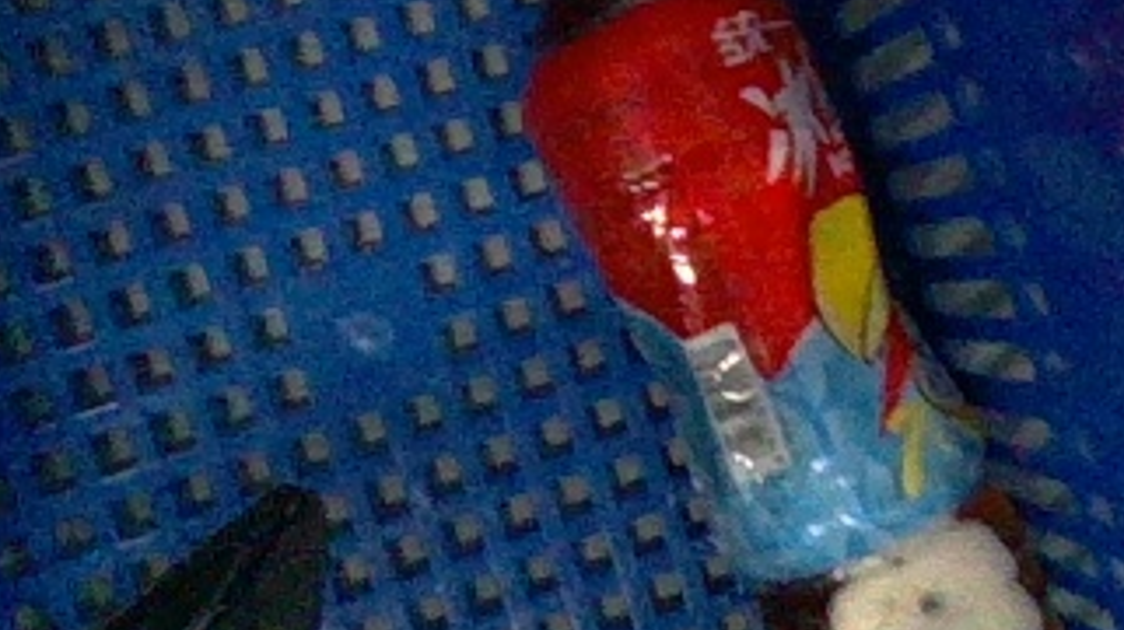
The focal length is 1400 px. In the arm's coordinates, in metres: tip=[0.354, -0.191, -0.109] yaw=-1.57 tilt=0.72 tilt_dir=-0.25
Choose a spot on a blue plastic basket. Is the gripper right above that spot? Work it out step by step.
Blue plastic basket: pixel (211, 152)
Where the gripper would land: (569, 490)
Gap right in the picture ≈ -0.090 m
Gap up in the picture ≈ 0.079 m
Picture right, in the arm's axes = (cos(yaw), sin(yaw)) = (cos(-1.57), sin(-1.57)) = (0.001, -1.000)
Picture up, in the arm's axes = (-sin(yaw), cos(yaw)) = (1.000, 0.001)
Move = gap right × picture right + gap up × picture up = -0.090 × (0.001, -1.000) + 0.079 × (1.000, 0.001) = (0.079, 0.090) m
New position = tip + move = (0.354, -0.191) + (0.079, 0.090) = (0.433, -0.101) m
Distance to move = √(0.079² + 0.090²) = 0.120 m
Lined up (within 0.02 m)? 0.120 ≥ 0.02, so no
